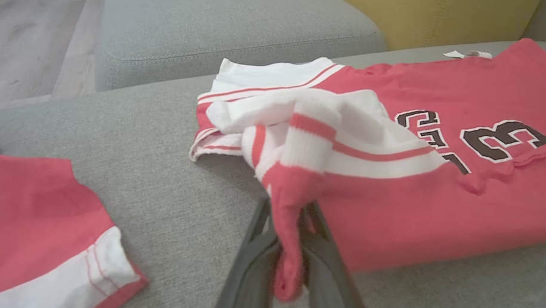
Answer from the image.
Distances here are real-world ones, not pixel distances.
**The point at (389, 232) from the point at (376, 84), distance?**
197 mm.

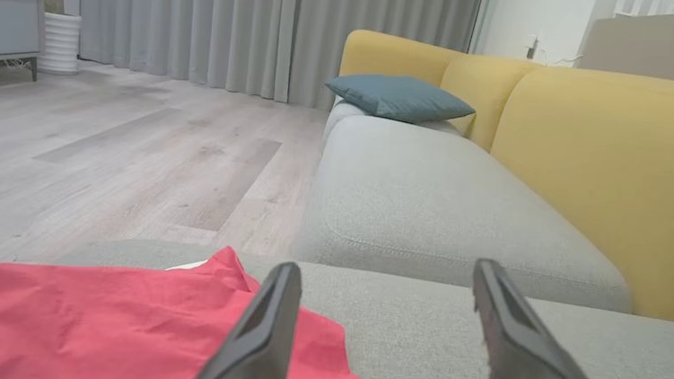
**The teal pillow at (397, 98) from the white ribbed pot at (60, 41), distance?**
2410 mm.

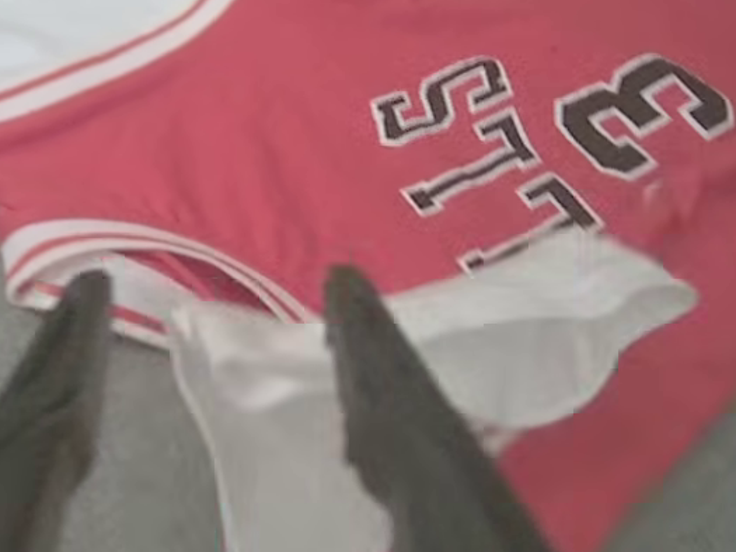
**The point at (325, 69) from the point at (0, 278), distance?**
145 mm.

